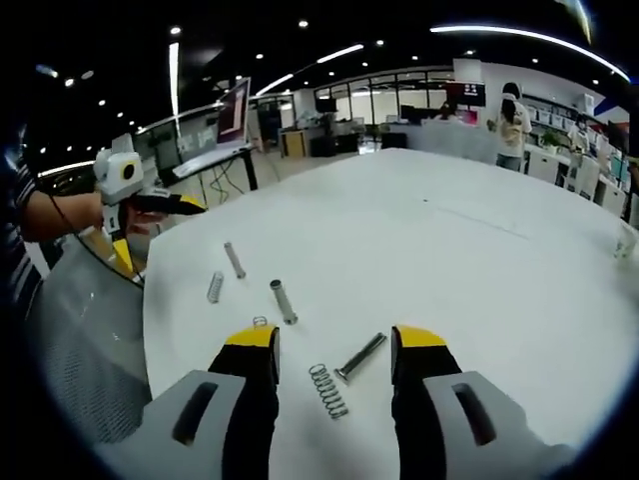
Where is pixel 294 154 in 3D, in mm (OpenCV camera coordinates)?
(-822, -2035, 4919)

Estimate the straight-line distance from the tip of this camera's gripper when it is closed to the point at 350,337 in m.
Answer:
0.08

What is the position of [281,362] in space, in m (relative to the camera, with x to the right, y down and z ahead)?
(-0.045, 0.121, 0.176)

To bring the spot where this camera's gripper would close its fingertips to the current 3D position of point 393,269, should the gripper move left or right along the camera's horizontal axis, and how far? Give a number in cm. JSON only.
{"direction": "right", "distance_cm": 8.5}

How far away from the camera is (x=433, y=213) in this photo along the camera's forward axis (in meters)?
0.39

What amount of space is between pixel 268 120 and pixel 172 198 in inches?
229.18

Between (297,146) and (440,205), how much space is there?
16.322 ft

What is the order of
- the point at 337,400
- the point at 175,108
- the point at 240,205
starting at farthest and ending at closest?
the point at 175,108, the point at 240,205, the point at 337,400

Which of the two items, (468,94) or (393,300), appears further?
(468,94)

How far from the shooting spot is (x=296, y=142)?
15.568ft

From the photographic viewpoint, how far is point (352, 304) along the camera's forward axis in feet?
0.76

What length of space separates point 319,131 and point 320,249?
5.10 metres

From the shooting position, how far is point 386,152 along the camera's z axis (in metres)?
0.99

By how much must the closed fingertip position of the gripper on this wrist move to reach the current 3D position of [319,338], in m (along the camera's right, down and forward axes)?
(-0.011, 0.041, 0.072)

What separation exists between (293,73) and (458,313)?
6138mm

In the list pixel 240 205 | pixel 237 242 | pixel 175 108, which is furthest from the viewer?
pixel 175 108

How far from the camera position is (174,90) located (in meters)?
3.01

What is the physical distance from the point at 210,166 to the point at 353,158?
61.9 centimetres

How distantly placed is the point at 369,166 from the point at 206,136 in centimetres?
534.0

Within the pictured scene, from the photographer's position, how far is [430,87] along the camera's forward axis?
384.4cm

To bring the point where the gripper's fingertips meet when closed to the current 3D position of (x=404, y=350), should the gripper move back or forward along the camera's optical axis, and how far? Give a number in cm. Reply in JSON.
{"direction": "back", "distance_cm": 4.8}

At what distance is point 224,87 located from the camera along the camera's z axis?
4008 millimetres

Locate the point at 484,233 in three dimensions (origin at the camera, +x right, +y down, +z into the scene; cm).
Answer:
(28.0, -0.6, 30.2)

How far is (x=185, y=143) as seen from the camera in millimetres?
4102

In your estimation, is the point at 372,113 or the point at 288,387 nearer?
the point at 288,387

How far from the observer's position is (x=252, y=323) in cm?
22.2
